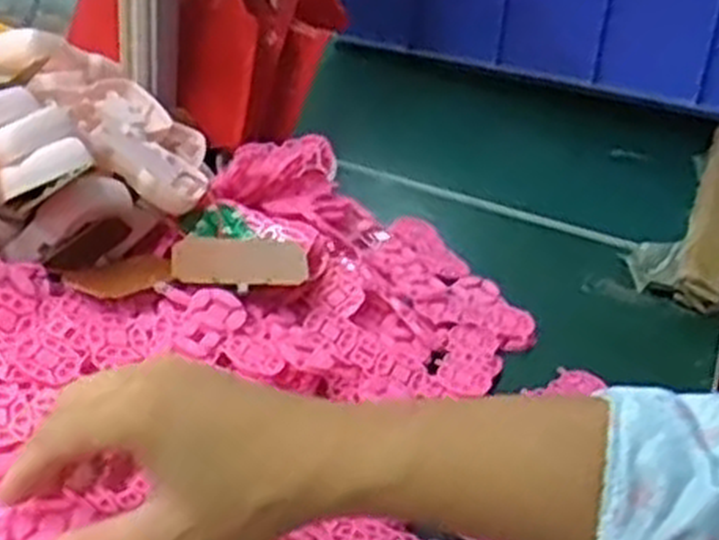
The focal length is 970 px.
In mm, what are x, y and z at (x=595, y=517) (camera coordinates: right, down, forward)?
(82, 86, 334)

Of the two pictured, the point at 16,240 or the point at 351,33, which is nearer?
the point at 16,240

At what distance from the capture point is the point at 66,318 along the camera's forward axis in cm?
47.9

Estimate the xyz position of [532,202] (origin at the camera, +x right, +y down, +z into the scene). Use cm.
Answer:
(16.0, -6.1, 91.8)

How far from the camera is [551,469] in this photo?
0.33 metres

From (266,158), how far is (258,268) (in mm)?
134

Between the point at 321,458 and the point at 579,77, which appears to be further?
the point at 579,77

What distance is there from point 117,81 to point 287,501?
0.41m

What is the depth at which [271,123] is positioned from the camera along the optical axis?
0.74 meters

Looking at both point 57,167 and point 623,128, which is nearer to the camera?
point 57,167

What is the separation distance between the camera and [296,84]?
0.74m

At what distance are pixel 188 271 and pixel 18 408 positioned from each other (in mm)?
136

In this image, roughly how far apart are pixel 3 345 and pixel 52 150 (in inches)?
4.38

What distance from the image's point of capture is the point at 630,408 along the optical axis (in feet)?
1.13

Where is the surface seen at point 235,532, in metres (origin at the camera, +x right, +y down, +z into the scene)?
(-0.043, 0.091, 0.328)

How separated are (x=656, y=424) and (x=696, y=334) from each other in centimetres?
32.1

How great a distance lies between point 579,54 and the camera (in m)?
0.87

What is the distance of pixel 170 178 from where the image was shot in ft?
1.91

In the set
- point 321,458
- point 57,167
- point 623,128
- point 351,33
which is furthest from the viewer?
point 351,33

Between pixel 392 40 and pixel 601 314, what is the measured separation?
16.64 inches

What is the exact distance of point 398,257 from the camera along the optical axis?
660 millimetres

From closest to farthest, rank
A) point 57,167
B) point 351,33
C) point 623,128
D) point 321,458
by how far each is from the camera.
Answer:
point 321,458, point 57,167, point 623,128, point 351,33

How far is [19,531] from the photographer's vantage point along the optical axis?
0.36 metres
